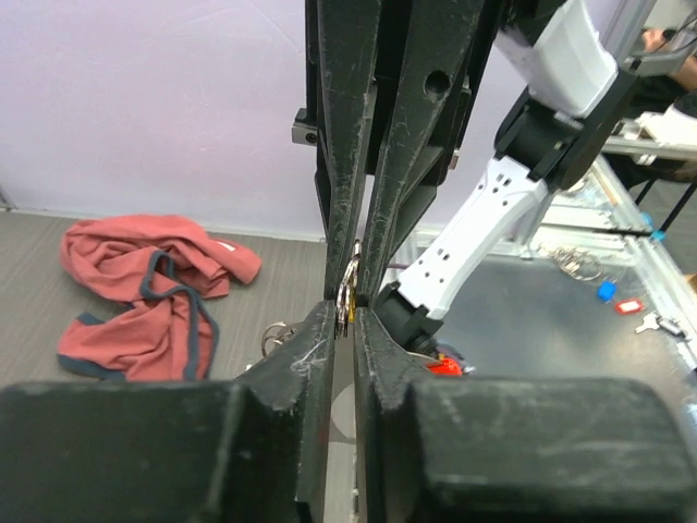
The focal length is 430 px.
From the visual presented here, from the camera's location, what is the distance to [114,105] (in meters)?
0.673

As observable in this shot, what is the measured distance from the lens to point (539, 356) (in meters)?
0.638

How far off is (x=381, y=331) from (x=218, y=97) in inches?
25.35

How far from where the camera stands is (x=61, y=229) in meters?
0.748

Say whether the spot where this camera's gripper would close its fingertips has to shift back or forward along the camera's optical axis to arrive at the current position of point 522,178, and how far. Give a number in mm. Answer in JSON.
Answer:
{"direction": "forward", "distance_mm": 303}

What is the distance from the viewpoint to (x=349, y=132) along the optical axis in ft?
0.471

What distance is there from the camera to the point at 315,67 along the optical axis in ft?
0.574

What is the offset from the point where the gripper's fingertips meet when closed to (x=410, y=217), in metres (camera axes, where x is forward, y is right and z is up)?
(0.033, 0.028, 0.037)

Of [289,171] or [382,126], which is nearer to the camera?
[382,126]

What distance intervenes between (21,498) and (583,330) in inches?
30.26

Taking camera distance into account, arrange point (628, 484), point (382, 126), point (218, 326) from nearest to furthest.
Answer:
point (628, 484)
point (382, 126)
point (218, 326)

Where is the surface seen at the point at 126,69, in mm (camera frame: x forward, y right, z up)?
(633, -333, 291)

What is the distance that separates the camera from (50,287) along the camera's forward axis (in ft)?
2.149

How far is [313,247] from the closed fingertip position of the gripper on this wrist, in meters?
0.622

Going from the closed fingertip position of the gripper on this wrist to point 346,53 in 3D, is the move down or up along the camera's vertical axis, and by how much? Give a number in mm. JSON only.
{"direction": "up", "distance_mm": 85}

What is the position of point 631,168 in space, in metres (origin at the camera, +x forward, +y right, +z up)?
(1.216, 0.814, 0.273)

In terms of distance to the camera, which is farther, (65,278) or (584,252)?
(584,252)

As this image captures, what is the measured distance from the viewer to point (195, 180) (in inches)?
30.16

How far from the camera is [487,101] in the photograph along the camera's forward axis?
65.1 cm

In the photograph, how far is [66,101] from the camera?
26.47 inches

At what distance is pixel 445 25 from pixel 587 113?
35.0cm

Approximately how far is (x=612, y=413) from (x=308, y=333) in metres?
0.085

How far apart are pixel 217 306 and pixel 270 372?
60.2 centimetres

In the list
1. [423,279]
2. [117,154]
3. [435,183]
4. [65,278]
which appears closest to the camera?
[435,183]

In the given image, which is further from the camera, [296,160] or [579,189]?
[579,189]

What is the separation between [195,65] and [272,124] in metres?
0.138

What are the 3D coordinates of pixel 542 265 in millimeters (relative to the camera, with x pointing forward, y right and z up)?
(780, 356, -4)
